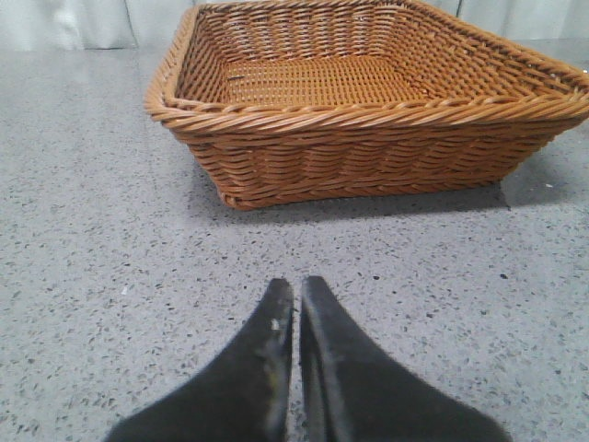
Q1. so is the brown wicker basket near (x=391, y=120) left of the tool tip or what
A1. No.

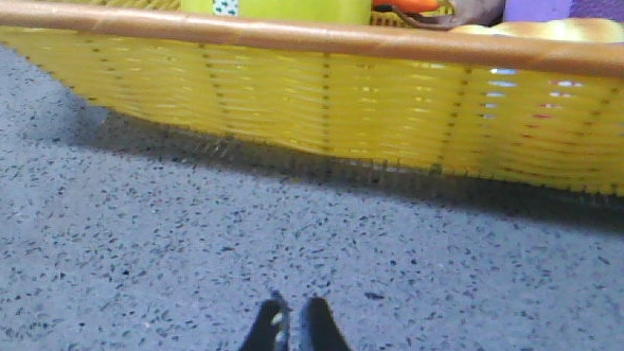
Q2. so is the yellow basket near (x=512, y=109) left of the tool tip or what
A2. No.

